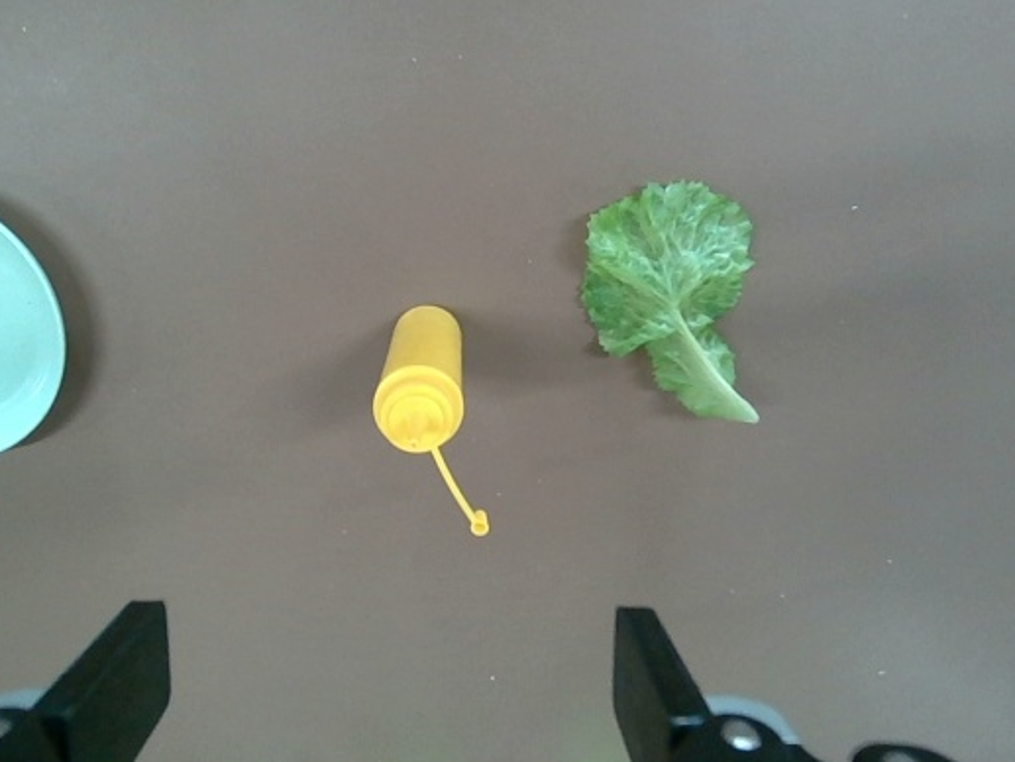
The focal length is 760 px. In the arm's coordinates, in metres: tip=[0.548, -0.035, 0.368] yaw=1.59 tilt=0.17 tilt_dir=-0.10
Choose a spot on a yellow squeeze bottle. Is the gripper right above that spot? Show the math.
Yellow squeeze bottle: at (419, 380)
Spot straight below the gripper: (438, 282)
Gap right in the picture ~ -0.007 m
Gap up in the picture ~ -0.023 m
Picture right, in the arm's axes = (cos(yaw), sin(yaw)) = (cos(1.59), sin(1.59)) = (-0.019, 1.000)
Picture up, in the arm's axes = (-sin(yaw), cos(yaw)) = (-1.000, -0.019)
Move = gap right * picture right + gap up * picture up = -0.007 * (-0.019, 1.000) + (-0.023) * (-1.000, -0.019) = (0.023, -0.007) m
Goal = tip + move = (0.548, -0.035) + (0.023, -0.007) = (0.571, -0.042) m
Length of the move = sqrt(0.023**2 + (-0.007)**2) = 0.024 m
Lined up (within 0.02 m)? 0.024 >= 0.02, so no
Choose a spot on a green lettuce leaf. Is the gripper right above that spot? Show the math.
Green lettuce leaf: at (670, 283)
Spot straight below the gripper: (438, 282)
Gap right in the picture ~ 0.151 m
Gap up in the picture ~ 0.002 m
Picture right, in the arm's axes = (cos(yaw), sin(yaw)) = (cos(1.59), sin(1.59)) = (-0.019, 1.000)
Picture up, in the arm's axes = (-sin(yaw), cos(yaw)) = (-1.000, -0.019)
Move = gap right * picture right + gap up * picture up = 0.151 * (-0.019, 1.000) + 0.002 * (-1.000, -0.019) = (-0.005, 0.151) m
Goal = tip + move = (0.548, -0.035) + (-0.005, 0.151) = (0.543, 0.116) m
Length of the move = sqrt((-0.005)**2 + 0.151**2) = 0.151 m
Lined up (within 0.02 m)? 0.151 >= 0.02, so no
